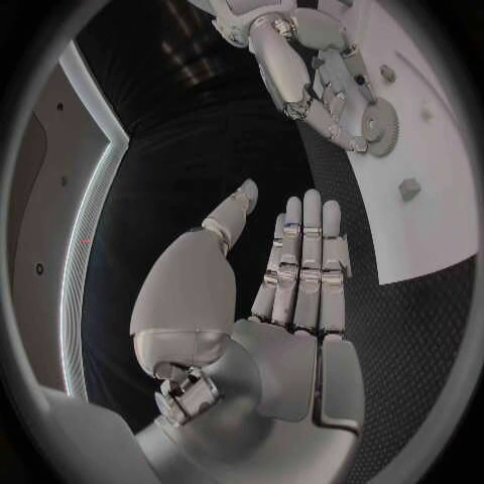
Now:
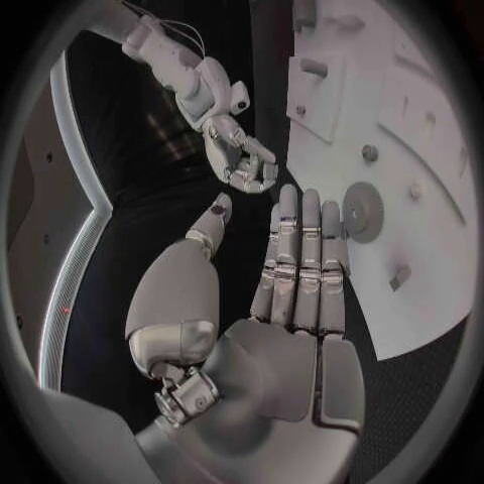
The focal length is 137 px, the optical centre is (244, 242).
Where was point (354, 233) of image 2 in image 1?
[370, 143]
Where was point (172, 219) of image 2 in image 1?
[191, 143]
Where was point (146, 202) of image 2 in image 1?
[163, 130]
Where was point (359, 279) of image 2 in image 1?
[372, 195]
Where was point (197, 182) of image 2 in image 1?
[216, 107]
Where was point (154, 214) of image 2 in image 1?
[172, 140]
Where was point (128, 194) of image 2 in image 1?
[144, 125]
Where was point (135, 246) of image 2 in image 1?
[153, 173]
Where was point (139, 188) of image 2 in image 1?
[155, 117]
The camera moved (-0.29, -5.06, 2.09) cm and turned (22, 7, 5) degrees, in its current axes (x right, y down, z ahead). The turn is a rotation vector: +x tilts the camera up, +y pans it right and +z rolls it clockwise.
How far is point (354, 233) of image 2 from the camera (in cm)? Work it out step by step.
In image 1: (370, 143)
Lens distortion: too large to triangulate
Depth: about 13.8 cm
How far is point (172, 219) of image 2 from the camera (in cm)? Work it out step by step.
In image 1: (191, 143)
Lens distortion: too large to triangulate
Depth: about 106.1 cm
